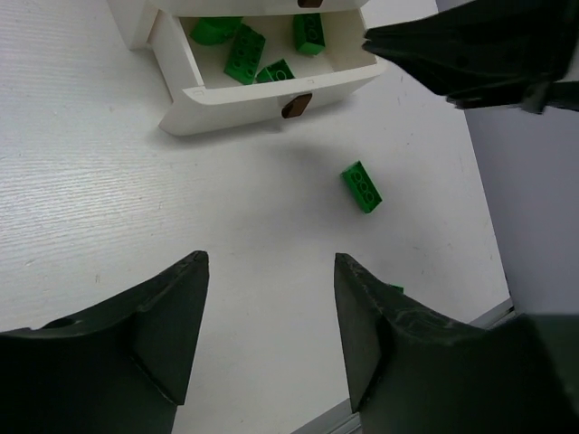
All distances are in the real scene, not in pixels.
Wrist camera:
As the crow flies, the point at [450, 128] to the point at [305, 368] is 48.0cm.
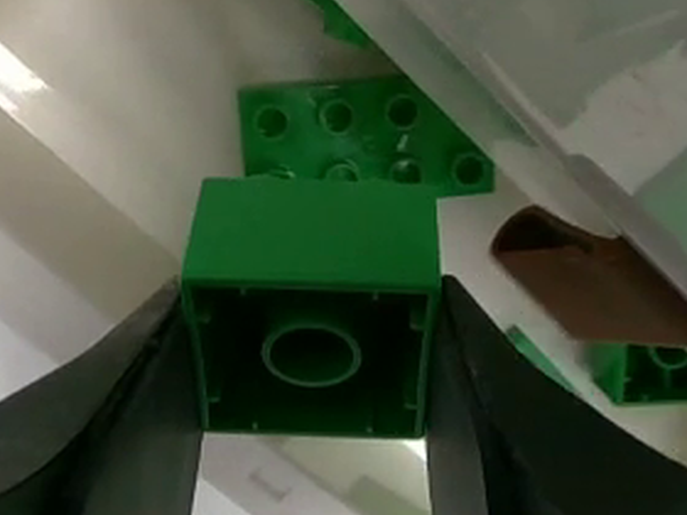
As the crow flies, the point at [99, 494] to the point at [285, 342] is 7.8cm.
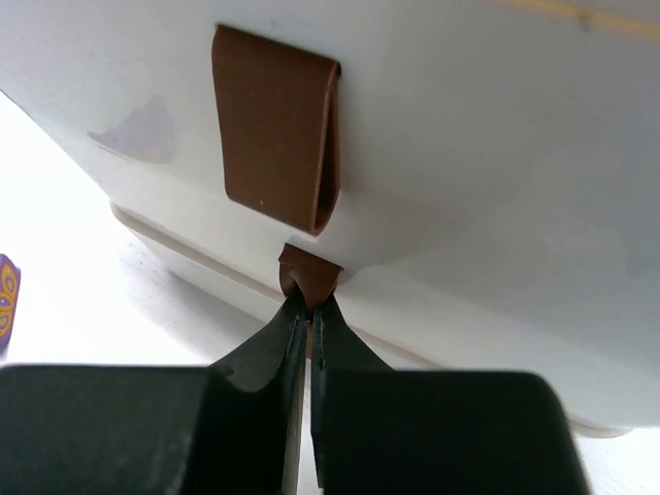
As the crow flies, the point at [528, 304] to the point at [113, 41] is 10.9cm.
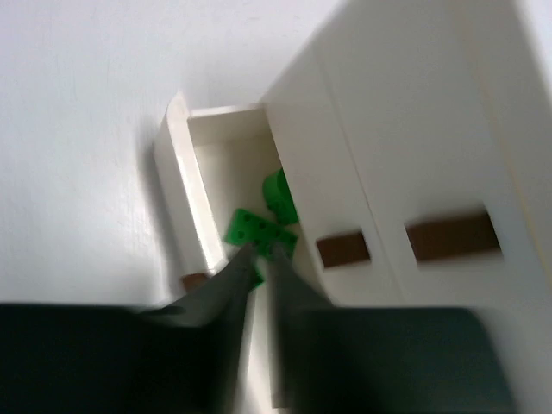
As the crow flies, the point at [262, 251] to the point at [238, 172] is 7.9cm.
